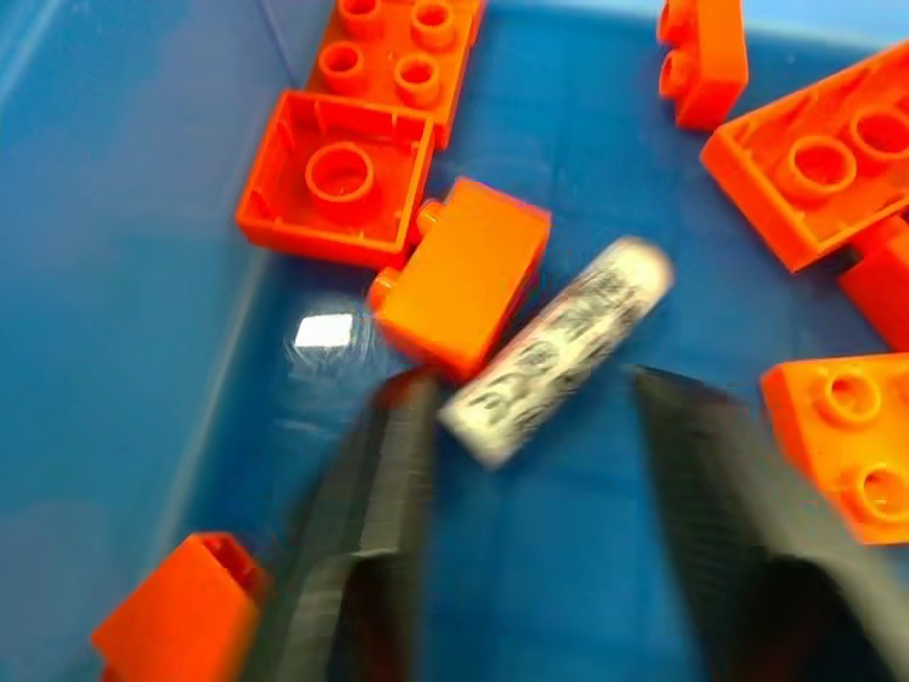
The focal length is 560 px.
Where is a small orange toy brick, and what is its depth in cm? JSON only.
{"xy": [443, 309], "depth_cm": 9.9}
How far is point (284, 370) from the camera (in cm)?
11.3
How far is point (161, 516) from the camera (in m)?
0.101
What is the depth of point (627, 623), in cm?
9.7
